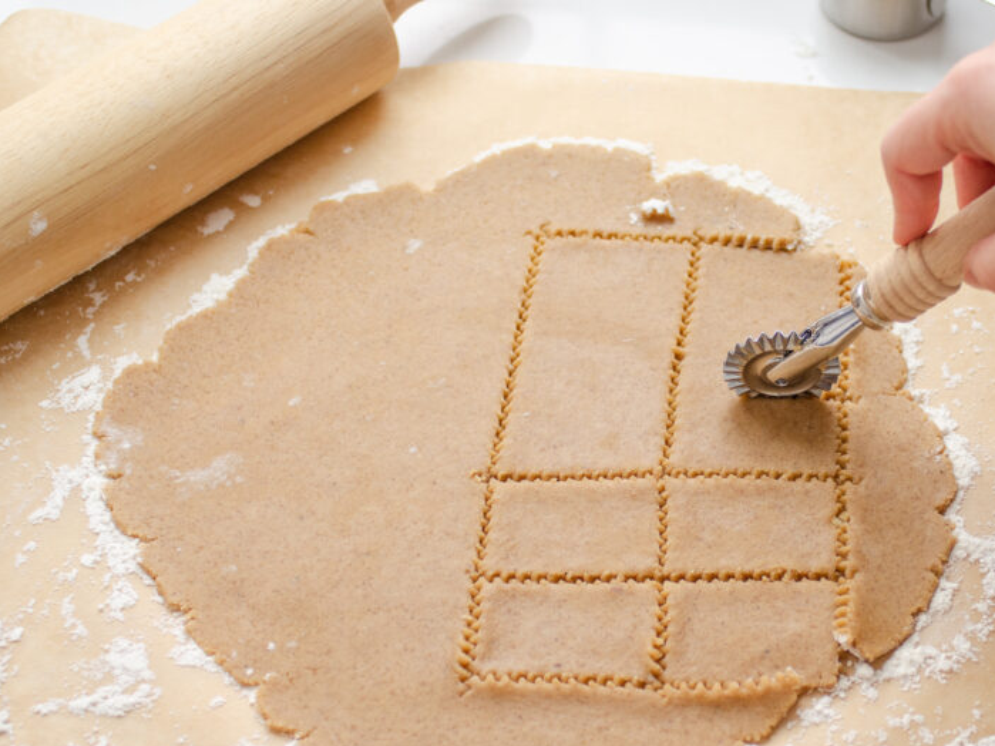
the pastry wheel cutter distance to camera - 534 millimeters
